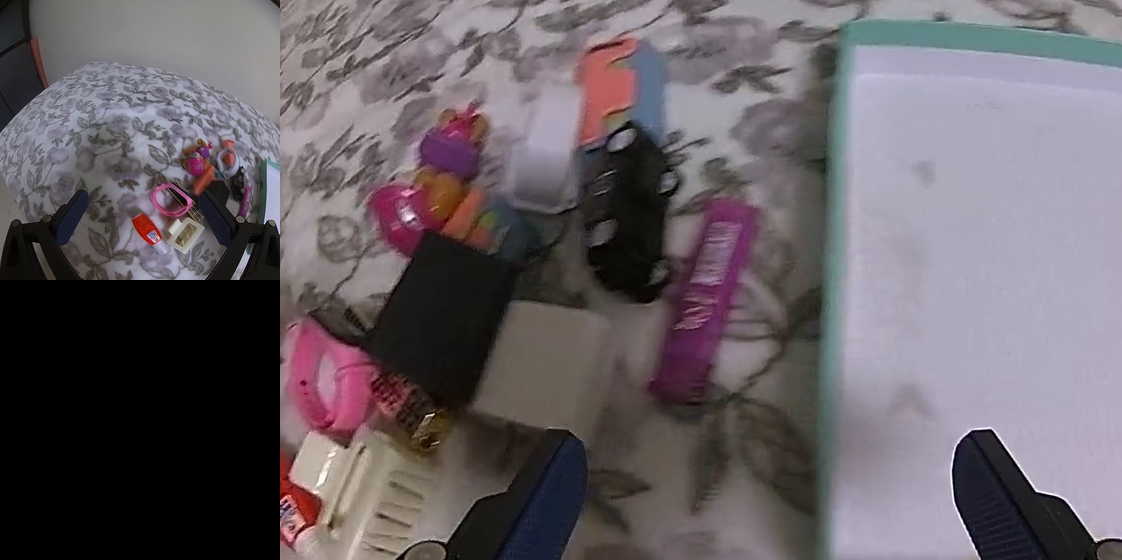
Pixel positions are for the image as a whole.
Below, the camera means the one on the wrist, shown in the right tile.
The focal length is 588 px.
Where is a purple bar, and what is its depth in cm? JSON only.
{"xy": [709, 286], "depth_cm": 20.3}
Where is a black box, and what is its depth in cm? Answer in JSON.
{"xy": [442, 321], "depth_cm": 17.3}
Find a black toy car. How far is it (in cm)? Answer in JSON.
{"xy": [630, 218], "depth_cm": 20.3}
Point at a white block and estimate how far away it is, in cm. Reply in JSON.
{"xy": [546, 369], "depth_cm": 17.6}
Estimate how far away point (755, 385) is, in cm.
19.4
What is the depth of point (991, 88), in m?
0.248
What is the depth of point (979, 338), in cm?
19.1
